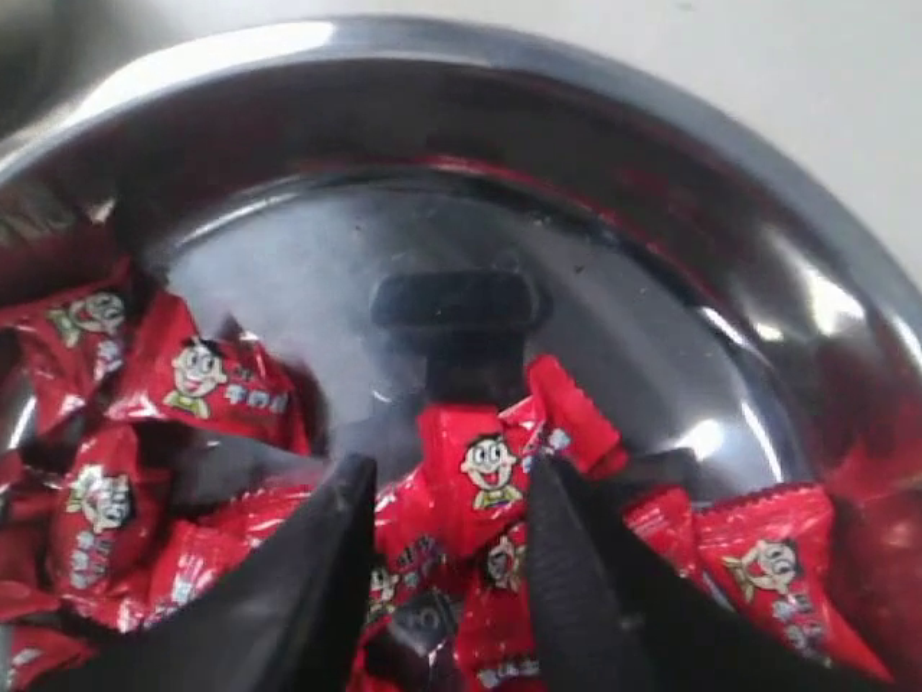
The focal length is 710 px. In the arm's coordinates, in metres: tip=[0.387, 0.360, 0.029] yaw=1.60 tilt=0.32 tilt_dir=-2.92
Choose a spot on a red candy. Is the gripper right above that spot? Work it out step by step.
Red candy: pixel (484, 462)
Spot straight below the gripper: (462, 464)
Error right in the image ≈ 0.005 m
Error up in the image ≈ 0.001 m
Image right, in the arm's axes = (cos(yaw), sin(yaw)) = (cos(1.60), sin(1.60)) = (-0.029, 1.000)
Image up, in the arm's axes = (-sin(yaw), cos(yaw)) = (-1.000, -0.029)
Move = error right × image right + error up × image up = 0.005 × (-0.029, 1.000) + 0.001 × (-1.000, -0.029) = (-0.001, 0.005) m
Target = tip + move = (0.387, 0.360) + (-0.001, 0.005) = (0.386, 0.365) m
Distance to move = √((-0.001)² + 0.005²) = 0.005 m
Lined up (within 0.02 m)? 0.005 < 0.02, so yes
